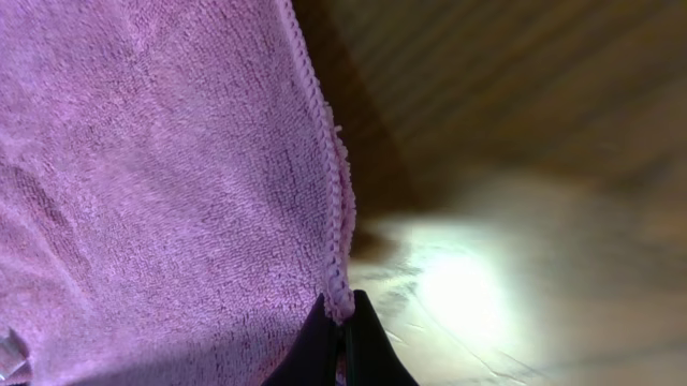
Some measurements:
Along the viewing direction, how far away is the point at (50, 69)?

Its depth is about 143 mm.

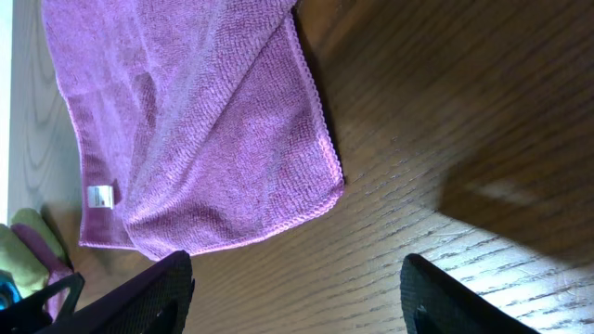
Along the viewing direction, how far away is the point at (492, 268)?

Its depth is about 102 mm.

